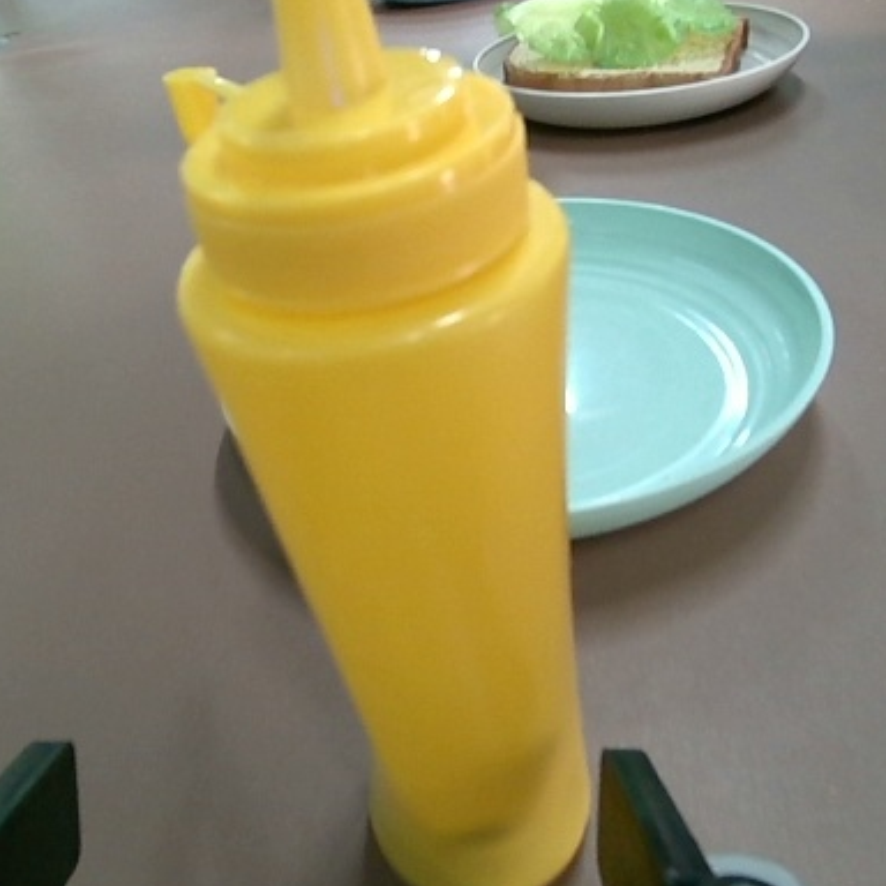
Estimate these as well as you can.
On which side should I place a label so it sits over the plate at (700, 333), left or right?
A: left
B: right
B
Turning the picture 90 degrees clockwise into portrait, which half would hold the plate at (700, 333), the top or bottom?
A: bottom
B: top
A
